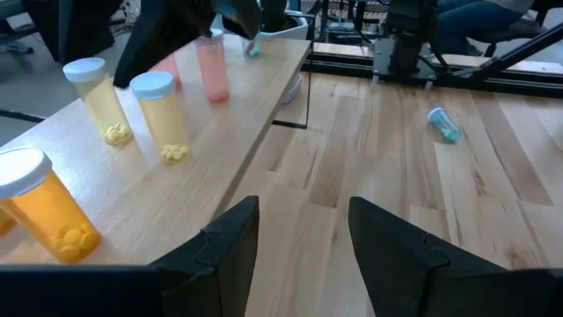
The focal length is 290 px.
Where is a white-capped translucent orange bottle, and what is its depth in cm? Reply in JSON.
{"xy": [153, 87], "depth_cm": 16.9}
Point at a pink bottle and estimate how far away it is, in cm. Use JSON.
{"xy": [209, 48], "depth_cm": 24.2}
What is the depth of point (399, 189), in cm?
37.8
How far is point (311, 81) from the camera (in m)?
0.613
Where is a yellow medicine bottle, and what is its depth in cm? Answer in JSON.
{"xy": [47, 212], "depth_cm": 13.0}
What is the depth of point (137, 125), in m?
0.242
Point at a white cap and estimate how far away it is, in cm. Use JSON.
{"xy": [26, 164], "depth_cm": 12.0}
